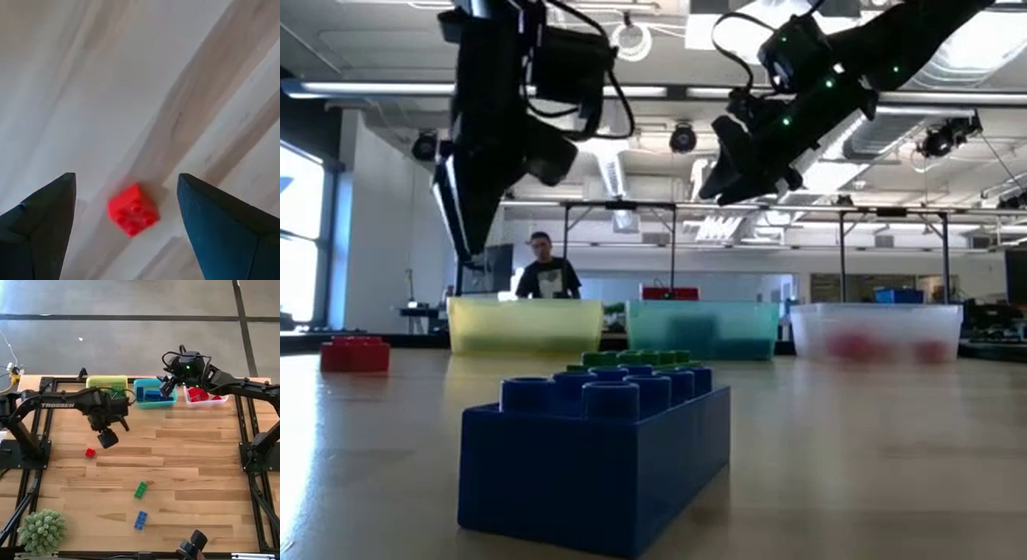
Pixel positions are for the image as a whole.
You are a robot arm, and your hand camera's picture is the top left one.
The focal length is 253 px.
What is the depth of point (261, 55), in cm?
17.7
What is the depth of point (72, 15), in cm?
16.5
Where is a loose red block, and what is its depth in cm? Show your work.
Position in the image: (133, 208)
Endpoints: (119, 192), (146, 228)
Size in the image = sqrt((146 - 119)^2 + (228 - 192)^2) = 45 px
Real size ≈ 3.7 cm
Depth = focal length * real size / size in the image = 253 * 3.7 / 45 = 20.8 cm
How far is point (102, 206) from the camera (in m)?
0.222
